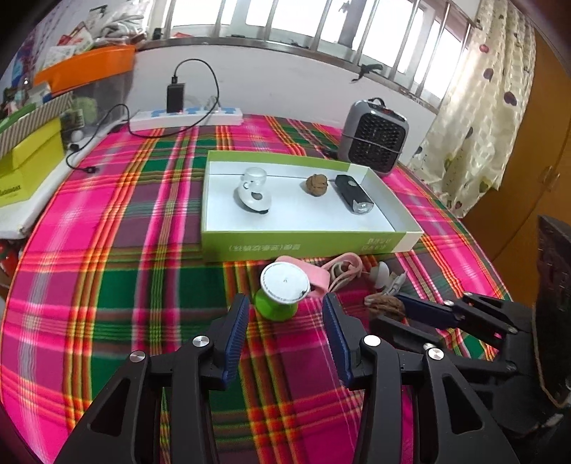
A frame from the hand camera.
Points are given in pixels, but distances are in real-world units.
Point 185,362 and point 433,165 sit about 941 millimetres from each other.
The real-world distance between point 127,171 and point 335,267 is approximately 295 millimetres.
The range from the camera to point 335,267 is 191 millimetres.
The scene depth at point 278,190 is 270 millimetres.
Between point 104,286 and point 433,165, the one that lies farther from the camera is point 433,165.
